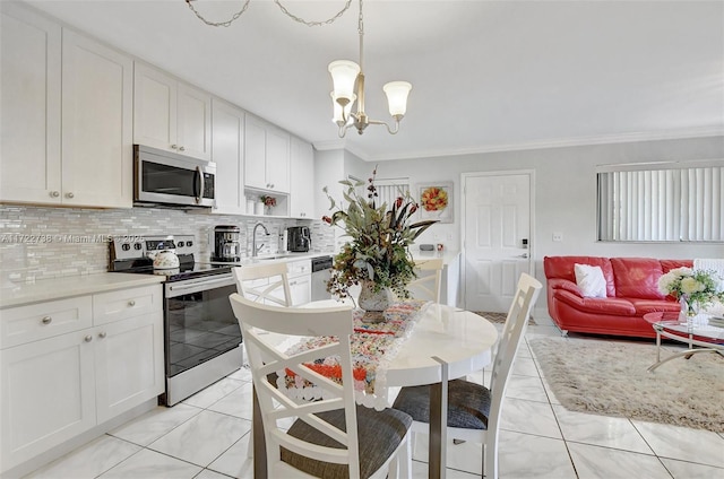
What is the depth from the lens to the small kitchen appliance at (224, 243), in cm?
326.8
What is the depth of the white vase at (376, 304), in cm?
162.1
